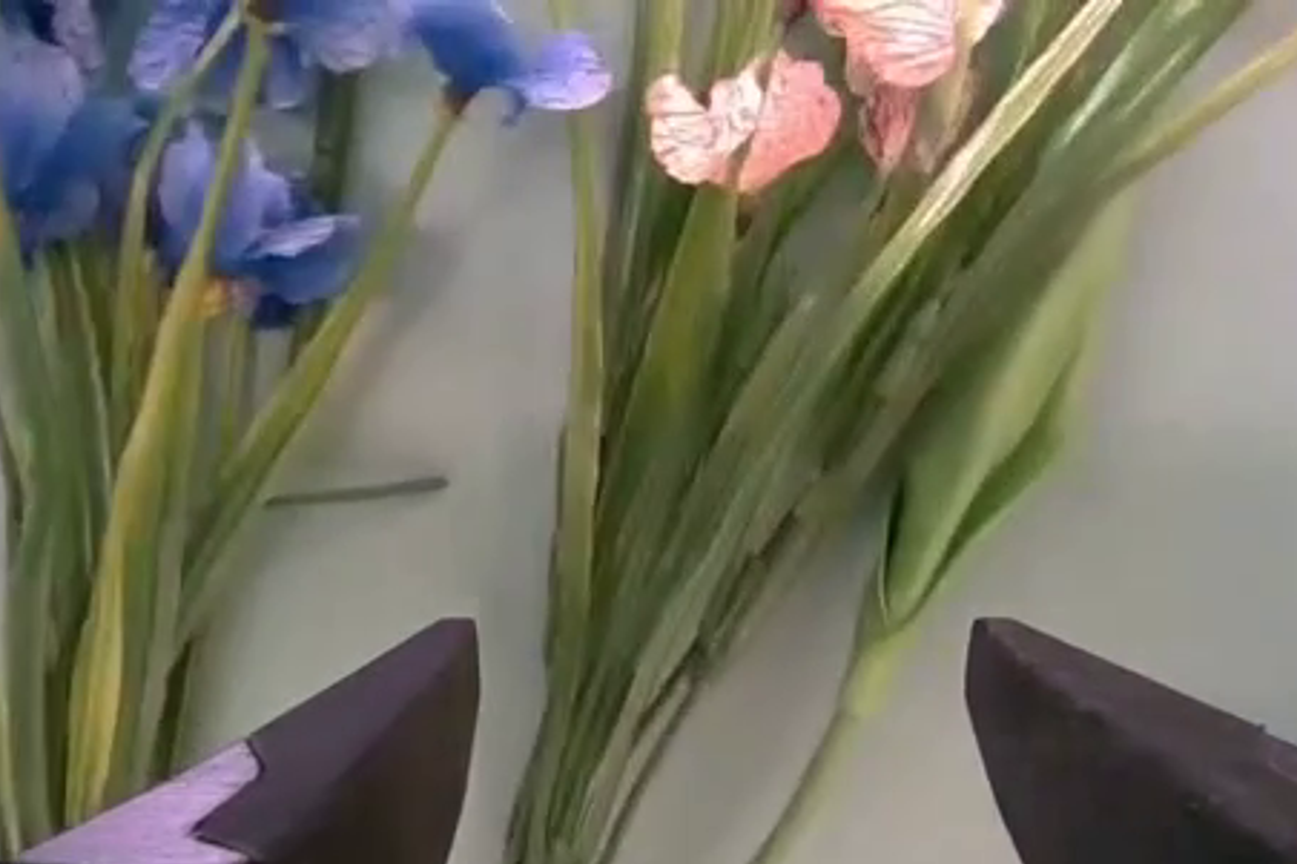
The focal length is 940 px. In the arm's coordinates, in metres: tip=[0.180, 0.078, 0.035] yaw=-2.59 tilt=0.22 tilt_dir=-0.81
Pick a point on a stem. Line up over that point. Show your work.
Stem: at (882, 650)
Where the gripper would land: (738, 596)
Offset right in the image ≈ 0.023 m
Offset up in the image ≈ -0.009 m
Image right, in the arm's axes = (cos(yaw), sin(yaw)) = (cos(-2.59), sin(-2.59)) = (-0.852, -0.524)
Image up, in the arm's axes = (-sin(yaw), cos(yaw)) = (0.524, -0.852)
Move = offset right × image right + offset up × image up = 0.023 × (-0.852, -0.524) + (-0.009) × (0.524, -0.852) = (-0.024, -0.004) m
Goal = tip + move = (0.180, 0.078) + (-0.024, -0.004) = (0.156, 0.074) m
Distance to move = √((-0.024)² + (-0.004)²) = 0.024 m
Lined up before the move (within 0.02 m)? 0.024 ≥ 0.02, so no
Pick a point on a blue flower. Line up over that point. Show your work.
Blue flower: at (291, 248)
Where the gripper would land: (738, 596)
Offset right in the image ≈ -0.067 m
Offset up in the image ≈ 0.051 m
Image right, in the arm's axes = (cos(yaw), sin(yaw)) = (cos(-2.59), sin(-2.59)) = (-0.852, -0.524)
Image up, in the arm's axes = (-sin(yaw), cos(yaw)) = (0.524, -0.852)
Move = offset right × image right + offset up × image up = -0.067 × (-0.852, -0.524) + 0.051 × (0.524, -0.852) = (0.084, -0.008) m
Goal = tip + move = (0.180, 0.078) + (0.084, -0.008) = (0.264, 0.070) m
Distance to move = √(0.084² + (-0.008)²) = 0.084 m
Lined up before the move (within 0.02 m)? 0.084 ≥ 0.02, so no
